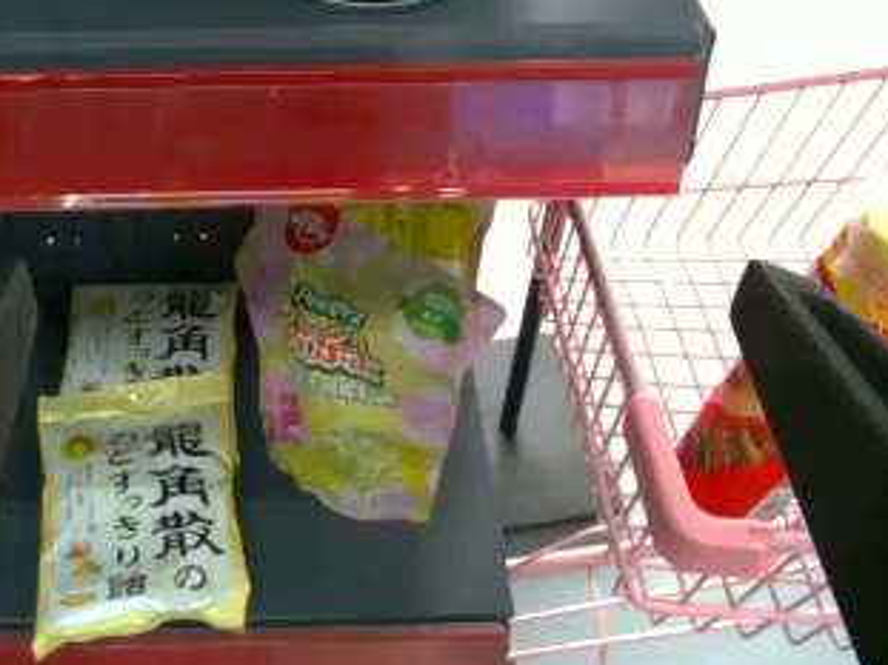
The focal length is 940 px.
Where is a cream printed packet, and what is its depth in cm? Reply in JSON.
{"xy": [135, 498], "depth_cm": 60.7}
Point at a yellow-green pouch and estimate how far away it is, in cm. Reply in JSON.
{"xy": [355, 355], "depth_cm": 54.0}
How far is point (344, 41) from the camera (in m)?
0.26
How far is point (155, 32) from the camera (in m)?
0.26
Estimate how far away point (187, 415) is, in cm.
65.5
